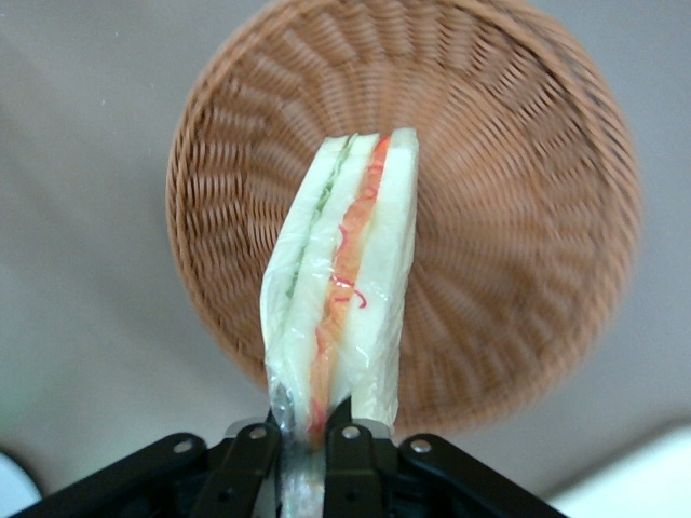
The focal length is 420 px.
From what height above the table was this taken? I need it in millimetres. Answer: around 307 mm
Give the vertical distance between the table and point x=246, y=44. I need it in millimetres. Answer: around 52 mm
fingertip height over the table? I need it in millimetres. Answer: around 171 mm
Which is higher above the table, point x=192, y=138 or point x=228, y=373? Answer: point x=192, y=138
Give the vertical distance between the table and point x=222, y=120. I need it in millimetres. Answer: around 38 mm
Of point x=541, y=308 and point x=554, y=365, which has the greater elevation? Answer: point x=554, y=365
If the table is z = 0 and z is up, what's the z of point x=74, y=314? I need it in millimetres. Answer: around 0 mm
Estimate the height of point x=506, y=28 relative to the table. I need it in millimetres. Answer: around 55 mm
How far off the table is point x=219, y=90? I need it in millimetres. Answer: around 47 mm
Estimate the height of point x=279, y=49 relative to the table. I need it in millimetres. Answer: around 39 mm
